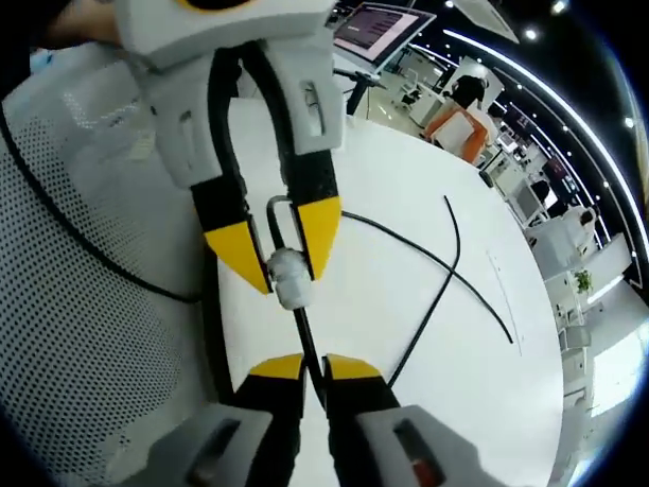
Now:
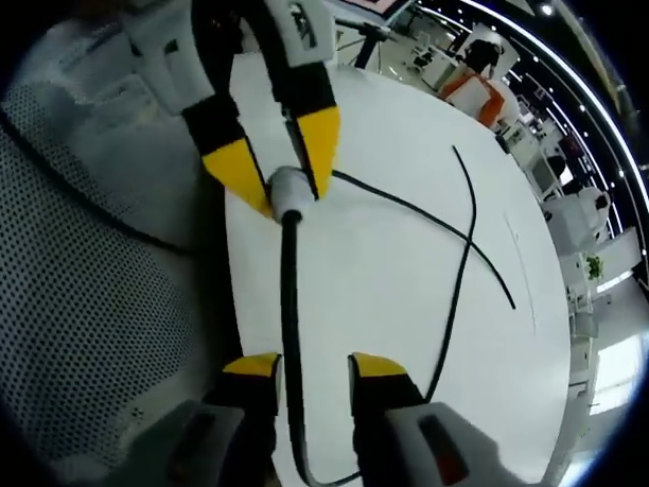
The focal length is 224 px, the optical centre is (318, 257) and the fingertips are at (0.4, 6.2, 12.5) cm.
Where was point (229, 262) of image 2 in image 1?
[221, 313]
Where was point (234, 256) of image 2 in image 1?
[226, 307]
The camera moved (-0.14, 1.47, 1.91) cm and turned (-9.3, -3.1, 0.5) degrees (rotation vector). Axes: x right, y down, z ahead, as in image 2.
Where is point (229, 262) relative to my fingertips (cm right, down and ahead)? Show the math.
Match in image 1: (221, 313)
Lens distortion: too large to triangulate
Depth by eye ~ 18.3 cm
Right of the camera ~ -7.7 cm
Down from the camera ~ 0.4 cm
Offset = (right, down, depth) - fingertips = (-7.7, 0.4, 18.3) - (0.4, 6.2, 12.5) = (-8.1, -5.8, 5.8) cm
Would the fingertips close on that exact spot? no
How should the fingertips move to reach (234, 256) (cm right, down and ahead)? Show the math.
Match in image 1: (226, 307)
Lens distortion: too large to triangulate
Depth by eye ~ 18.6 cm
Right of the camera ~ -7.3 cm
Down from the camera ~ -0.1 cm
Offset = (right, down, depth) - fingertips = (-7.3, -0.1, 18.6) - (0.4, 6.2, 12.5) = (-7.7, -6.3, 6.1) cm
Would the fingertips close on that exact spot? no
